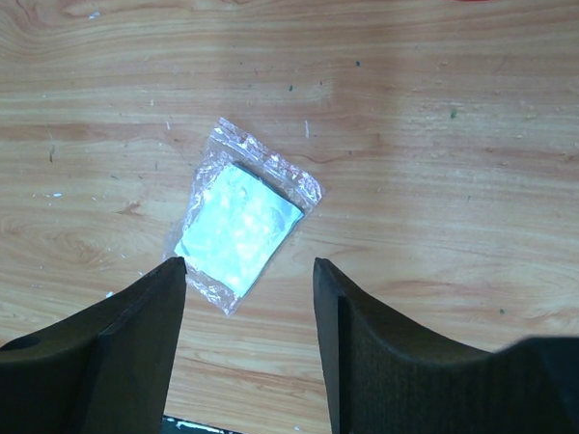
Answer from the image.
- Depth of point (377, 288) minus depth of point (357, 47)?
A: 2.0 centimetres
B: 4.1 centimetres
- B
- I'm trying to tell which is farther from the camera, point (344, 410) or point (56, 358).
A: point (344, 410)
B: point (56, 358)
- A
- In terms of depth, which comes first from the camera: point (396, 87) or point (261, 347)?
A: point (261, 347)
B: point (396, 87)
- B
